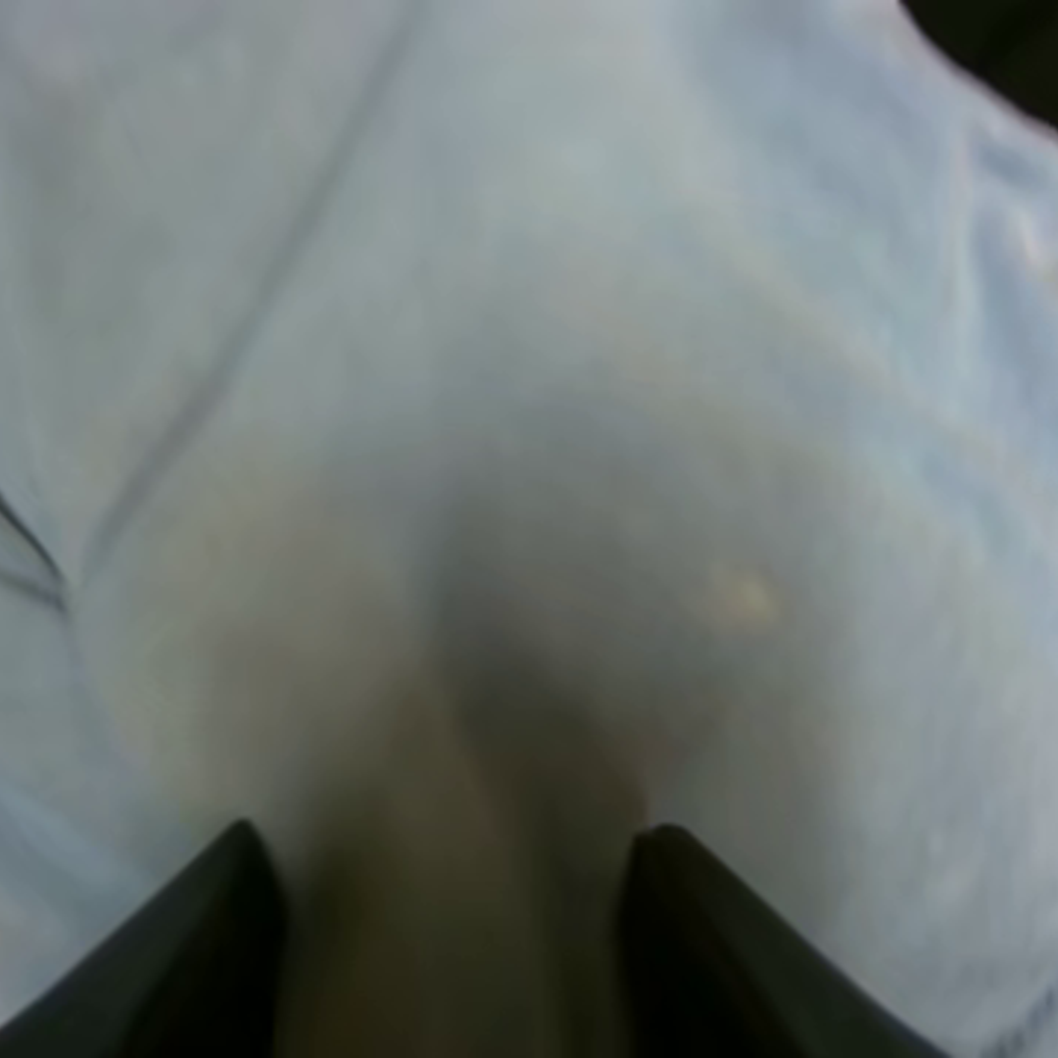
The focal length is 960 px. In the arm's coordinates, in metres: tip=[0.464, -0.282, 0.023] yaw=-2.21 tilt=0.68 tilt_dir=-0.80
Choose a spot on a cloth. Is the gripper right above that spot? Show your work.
Cloth: pixel (445, 430)
Where the gripper would land: (444, 869)
Offset right in the image ≈ 0.000 m
Offset up in the image ≈ 0.049 m
Image right, in the arm's axes = (cos(yaw), sin(yaw)) = (cos(-2.21), sin(-2.21)) = (-0.597, -0.803)
Image up, in the arm's axes = (-sin(yaw), cos(yaw)) = (0.803, -0.597)
Move = offset right × image right + offset up × image up = 0.000 × (-0.597, -0.803) + 0.049 × (0.803, -0.597) = (0.039, -0.029) m
New position = tip + move = (0.464, -0.282) + (0.039, -0.029) = (0.503, -0.311) m
Distance to move = √(0.039² + (-0.029)²) = 0.049 m
Lined up (within 0.02 m)? 0.049 ≥ 0.02, so no
